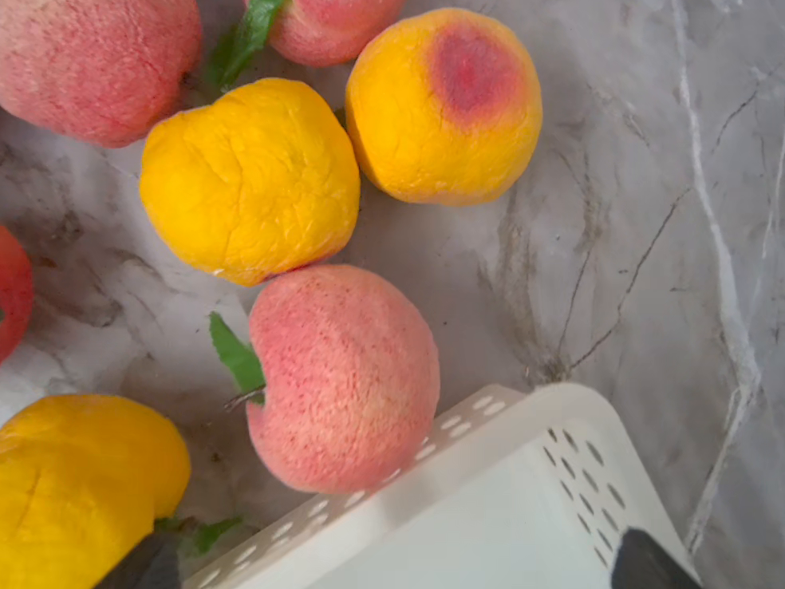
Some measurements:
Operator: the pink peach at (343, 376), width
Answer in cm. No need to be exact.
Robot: 6cm.
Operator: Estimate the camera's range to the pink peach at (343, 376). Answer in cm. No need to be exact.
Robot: 16cm.
